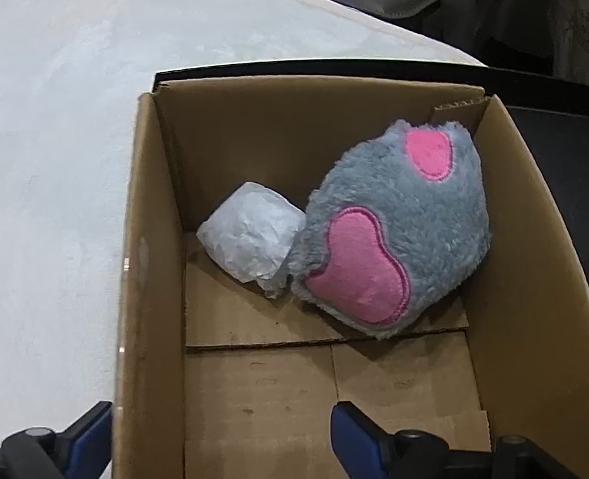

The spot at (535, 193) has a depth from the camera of 16.7 cm.
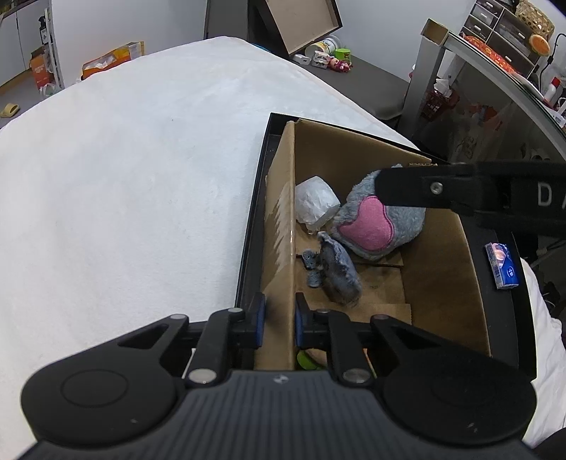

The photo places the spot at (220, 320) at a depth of 9.2 cm.
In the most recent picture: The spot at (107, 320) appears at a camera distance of 18.4 cm.
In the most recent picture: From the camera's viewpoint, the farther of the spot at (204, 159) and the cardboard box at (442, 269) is the spot at (204, 159).
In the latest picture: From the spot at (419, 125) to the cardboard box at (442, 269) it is 57.1 cm.
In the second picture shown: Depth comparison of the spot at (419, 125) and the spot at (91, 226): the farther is the spot at (419, 125).
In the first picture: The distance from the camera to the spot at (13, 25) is 41.9 cm.
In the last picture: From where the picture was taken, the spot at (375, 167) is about 23.4 cm away.
